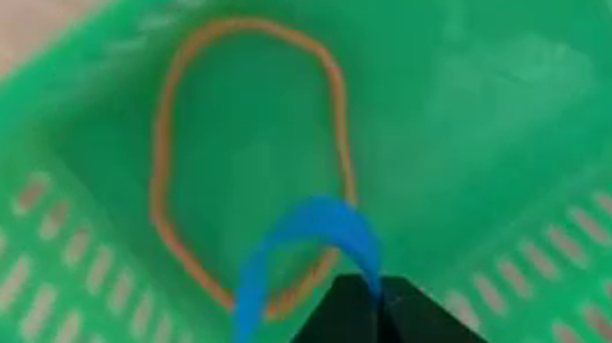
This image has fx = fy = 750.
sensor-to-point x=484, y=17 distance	7 in
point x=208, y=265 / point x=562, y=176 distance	4 in
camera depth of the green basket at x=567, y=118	7 in
